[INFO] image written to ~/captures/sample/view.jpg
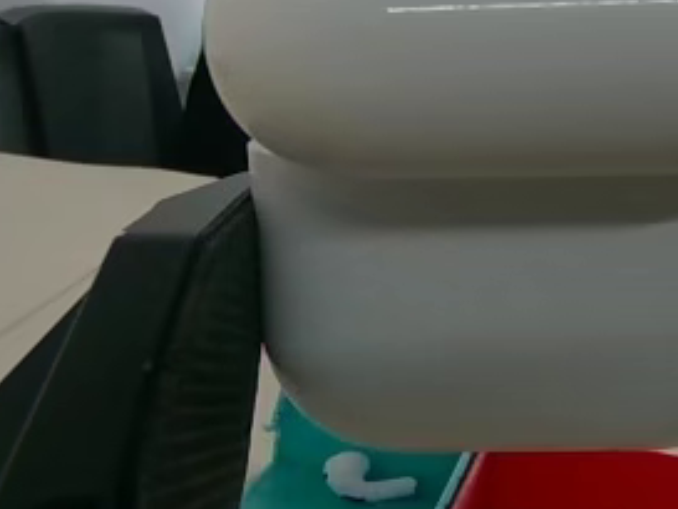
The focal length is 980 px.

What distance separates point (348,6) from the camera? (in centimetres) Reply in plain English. I'd say 7.4 cm.
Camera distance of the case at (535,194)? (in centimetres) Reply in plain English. I'd say 8.2 cm.
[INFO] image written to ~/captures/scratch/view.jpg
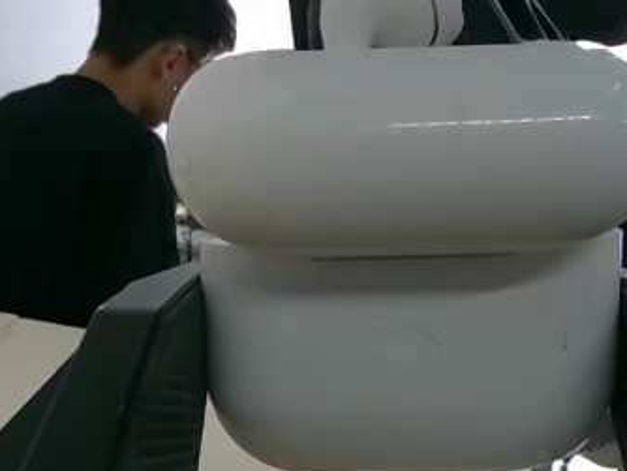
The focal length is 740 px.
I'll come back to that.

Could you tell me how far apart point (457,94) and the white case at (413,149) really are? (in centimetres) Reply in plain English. roughly 0.7 cm
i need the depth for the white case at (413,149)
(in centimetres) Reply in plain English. The white case at (413,149) sits about 7.5 cm away.
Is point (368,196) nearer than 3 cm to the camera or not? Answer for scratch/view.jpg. No.
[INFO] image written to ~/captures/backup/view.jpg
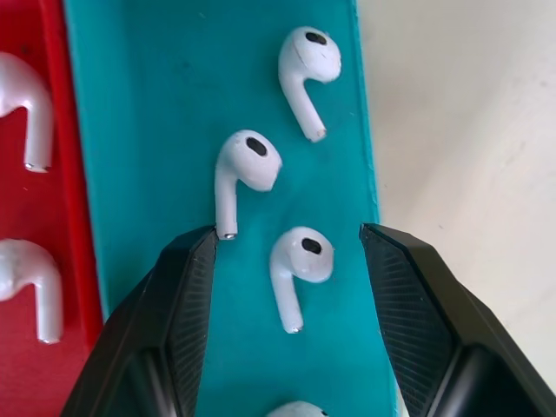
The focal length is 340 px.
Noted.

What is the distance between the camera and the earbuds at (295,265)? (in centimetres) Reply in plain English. Estimated at 10.3 cm.
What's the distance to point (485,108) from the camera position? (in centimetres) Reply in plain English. Roughly 12.4 cm.
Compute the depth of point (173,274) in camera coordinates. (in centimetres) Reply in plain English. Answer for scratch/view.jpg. Maybe 9.8 cm.
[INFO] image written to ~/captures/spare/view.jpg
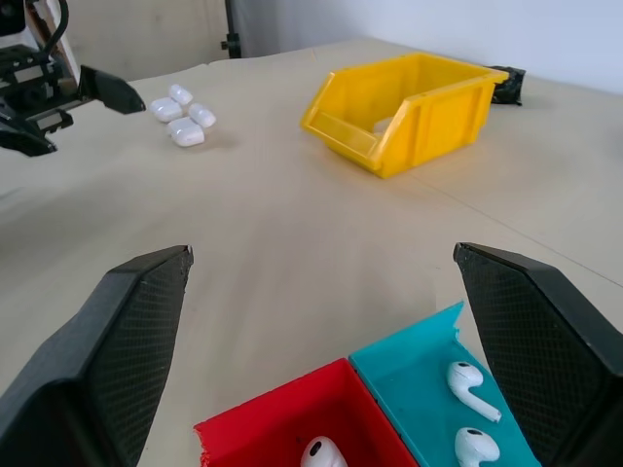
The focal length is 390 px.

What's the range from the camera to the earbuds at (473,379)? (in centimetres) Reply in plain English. 20.1 cm, roughly.
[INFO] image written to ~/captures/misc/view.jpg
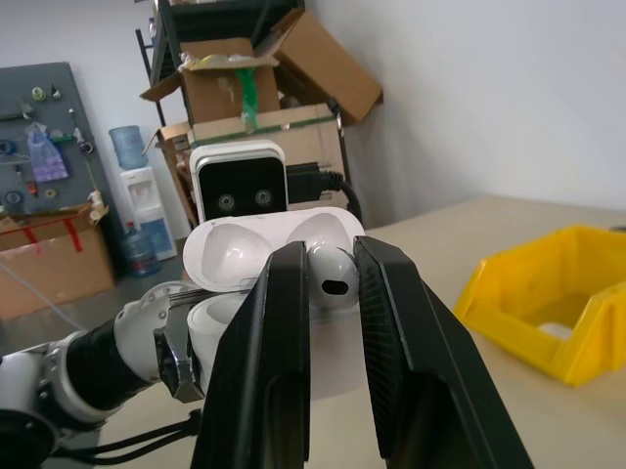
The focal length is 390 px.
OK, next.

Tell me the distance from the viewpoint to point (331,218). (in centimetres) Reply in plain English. The depth is 12.0 cm.
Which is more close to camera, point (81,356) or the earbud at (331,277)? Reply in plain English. the earbud at (331,277)
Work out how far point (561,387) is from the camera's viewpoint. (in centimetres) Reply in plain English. Close to 31.8 cm.
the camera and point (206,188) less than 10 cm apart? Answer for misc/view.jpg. No.
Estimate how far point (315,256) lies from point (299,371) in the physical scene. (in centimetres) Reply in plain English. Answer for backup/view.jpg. Around 4.0 cm, point to point.
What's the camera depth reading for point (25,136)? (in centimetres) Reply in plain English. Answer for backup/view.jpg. 10.8 cm from the camera.
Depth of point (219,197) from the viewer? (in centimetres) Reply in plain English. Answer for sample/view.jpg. The depth is 9.3 cm.
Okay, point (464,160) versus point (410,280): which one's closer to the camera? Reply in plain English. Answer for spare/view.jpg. It looks like point (410,280) is nearer.
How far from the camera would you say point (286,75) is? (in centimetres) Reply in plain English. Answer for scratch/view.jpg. Point (286,75) sits about 7.9 cm away.
